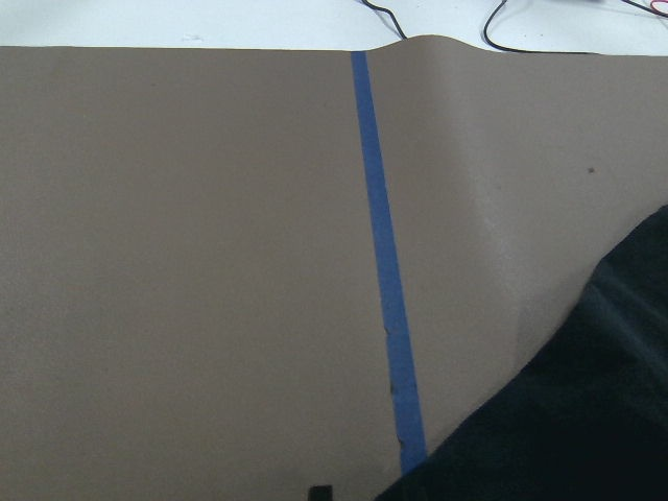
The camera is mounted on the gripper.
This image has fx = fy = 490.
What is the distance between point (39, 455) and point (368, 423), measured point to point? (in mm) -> 117
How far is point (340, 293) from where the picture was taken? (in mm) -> 213
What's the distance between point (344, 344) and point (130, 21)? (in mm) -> 503
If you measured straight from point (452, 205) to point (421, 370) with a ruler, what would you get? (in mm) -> 93
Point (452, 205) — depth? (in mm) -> 247
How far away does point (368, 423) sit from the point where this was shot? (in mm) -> 179
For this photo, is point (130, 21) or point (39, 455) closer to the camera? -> point (39, 455)
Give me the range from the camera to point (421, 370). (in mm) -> 193
